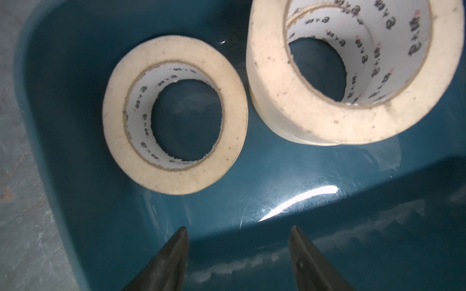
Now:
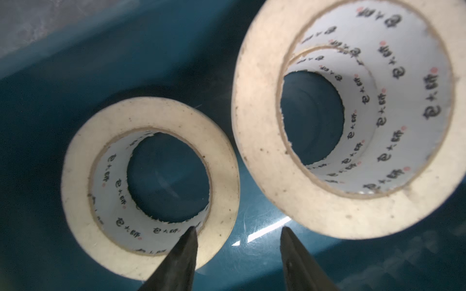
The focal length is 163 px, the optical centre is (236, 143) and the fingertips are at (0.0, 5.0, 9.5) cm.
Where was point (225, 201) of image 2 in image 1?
[234, 130]
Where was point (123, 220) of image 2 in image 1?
[146, 145]
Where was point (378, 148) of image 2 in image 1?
[371, 90]
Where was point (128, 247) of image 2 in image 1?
[150, 161]
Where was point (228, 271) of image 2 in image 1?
[227, 213]
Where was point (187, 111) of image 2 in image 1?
[210, 50]
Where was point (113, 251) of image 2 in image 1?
[137, 162]
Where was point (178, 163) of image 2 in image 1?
[193, 120]
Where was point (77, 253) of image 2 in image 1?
[107, 164]
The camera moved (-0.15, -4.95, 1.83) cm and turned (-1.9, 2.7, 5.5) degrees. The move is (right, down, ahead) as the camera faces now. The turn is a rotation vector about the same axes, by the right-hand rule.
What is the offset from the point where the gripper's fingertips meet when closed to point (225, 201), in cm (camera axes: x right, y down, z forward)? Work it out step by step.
In image 1: (234, 130)
Lens distortion: small
With the camera's turn undone = (234, 130) rotated by (1.9, -2.7, -5.5) degrees = (225, 125)
Parallax in y = 125 − 201 = -76 px
Pixels from centre = 125 − 143 = -18 px
Depth = (focal length × move down − pixels from centre × move ahead) / parallax = (163 × (-4.95) − (-18) × 1.83) / (-76) = (-806.85 − (-32.94)) / (-76) = -773.91 / (-76) = 10.2 cm
Right of the camera ≈ -0.7 cm
Down from the camera ≈ 3.4 cm
From the fingertips = (right, down, depth) − fingertips = (-0.7, 3.4, 10.2) − (0.0, 5.0, 9.5) = (-0.7, -1.6, 0.7) cm
Would closing now pinch that exact spot? maybe
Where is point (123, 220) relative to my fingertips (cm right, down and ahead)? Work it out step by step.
In image 1: (146, 145)
Lens distortion: small
With the camera's turn undone = (146, 145) rotated by (1.9, -2.7, -5.5) degrees = (136, 149)
Parallax in y = 149 − 220 = -71 px
Pixels from centre = 149 − 143 = 6 px
Depth = (focal length × move down − pixels from centre × move ahead) / parallax = (163 × (-4.95) − 6 × 1.83) / (-71) = (-806.85 − 10.98) / (-71) = -817.83 / (-71) = 11.5 cm
Right of the camera ≈ -8.0 cm
Down from the camera ≈ 5.1 cm
From the fingertips = (right, down, depth) − fingertips = (-8.0, 5.1, 11.5) − (0.0, 5.0, 9.5) = (-8.0, 0.1, 2.0) cm
Would closing now pinch that exact spot? no
